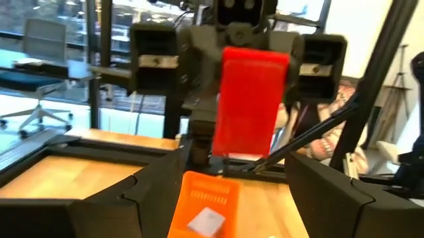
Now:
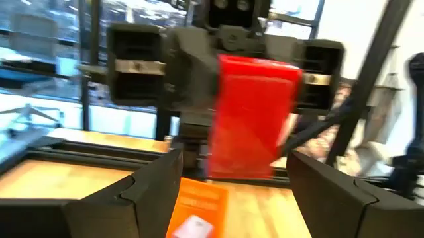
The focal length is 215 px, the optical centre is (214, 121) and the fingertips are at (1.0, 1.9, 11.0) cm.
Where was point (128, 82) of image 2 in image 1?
[149, 75]
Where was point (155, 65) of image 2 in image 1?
[170, 59]
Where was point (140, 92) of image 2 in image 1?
[159, 83]
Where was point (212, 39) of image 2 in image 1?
[221, 35]
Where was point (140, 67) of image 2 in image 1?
[157, 61]
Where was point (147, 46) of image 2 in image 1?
[164, 43]
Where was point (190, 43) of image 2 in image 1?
[201, 40]
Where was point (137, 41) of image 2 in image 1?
[156, 39]
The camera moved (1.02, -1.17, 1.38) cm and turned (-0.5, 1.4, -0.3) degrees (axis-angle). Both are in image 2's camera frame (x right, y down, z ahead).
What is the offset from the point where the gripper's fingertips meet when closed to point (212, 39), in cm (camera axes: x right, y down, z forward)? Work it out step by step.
Same point in image 1: (221, 35)
Lens distortion: small
Without the rotation = (221, 35) rotated by (0.5, -1.4, 0.3) degrees = (216, 33)
Shift in y = 33 - 39 = -6 px, too small to triangulate
Depth ≈ 15.0 cm
Right of the camera = (x - centre x) * depth / focal length = (212 - 214) * 15.0 / 215 = -0.1 cm
Down from the camera = (y - centre y) * depth / focal length = (39 - 121) * 15.0 / 215 = -5.7 cm
From the fingertips = (right, down, depth) - fingertips = (-0.1, -5.7, 15.0) - (1.0, 1.9, 11.0) = (-1.1, -7.6, 4.0) cm
Between the fingers? no
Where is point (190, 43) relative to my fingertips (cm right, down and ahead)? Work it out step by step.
Same point in image 1: (201, 40)
Lens distortion: small
Without the rotation = (201, 40) rotated by (0.5, -1.4, 0.3) degrees = (196, 38)
Shift in x = 196 - 190 = 6 px, too small to triangulate
Depth ≈ 14.6 cm
Right of the camera = (x - centre x) * depth / focal length = (190 - 214) * 14.6 / 215 = -1.6 cm
Down from the camera = (y - centre y) * depth / focal length = (43 - 121) * 14.6 / 215 = -5.3 cm
From the fingertips = (right, down, depth) - fingertips = (-1.6, -5.3, 14.6) - (1.0, 1.9, 11.0) = (-2.6, -7.2, 3.6) cm
Between the fingers? no
